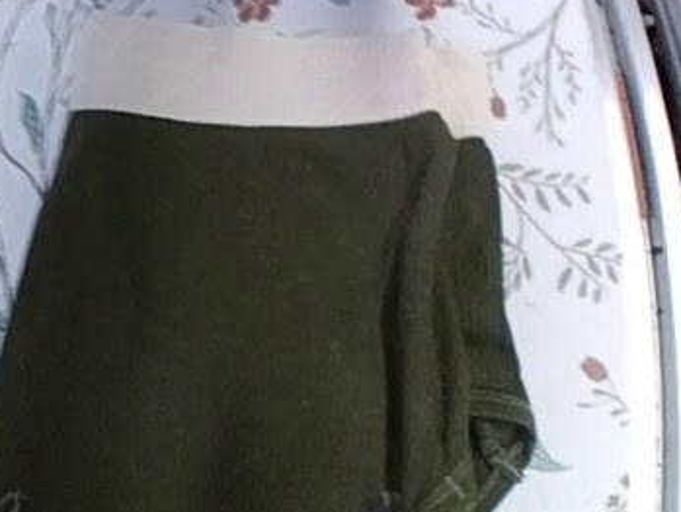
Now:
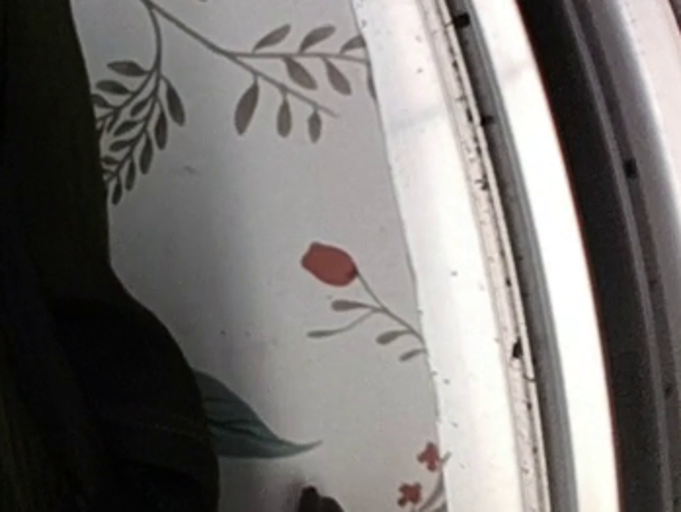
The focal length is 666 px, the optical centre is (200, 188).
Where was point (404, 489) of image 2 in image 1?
[611, 498]
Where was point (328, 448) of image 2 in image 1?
[577, 470]
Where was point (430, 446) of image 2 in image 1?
[626, 475]
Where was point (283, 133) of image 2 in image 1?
[581, 297]
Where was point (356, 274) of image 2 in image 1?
[606, 377]
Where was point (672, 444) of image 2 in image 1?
out of view
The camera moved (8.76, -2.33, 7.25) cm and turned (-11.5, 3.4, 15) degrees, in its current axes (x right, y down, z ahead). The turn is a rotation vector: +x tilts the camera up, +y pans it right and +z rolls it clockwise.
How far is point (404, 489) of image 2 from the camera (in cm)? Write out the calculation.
In image 1: (611, 498)
Lens distortion: too large to triangulate
Depth by eye ~ 9.3 cm
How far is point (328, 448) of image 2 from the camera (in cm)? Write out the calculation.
In image 1: (577, 470)
Lens distortion: too large to triangulate
Depth by eye ~ 9.7 cm
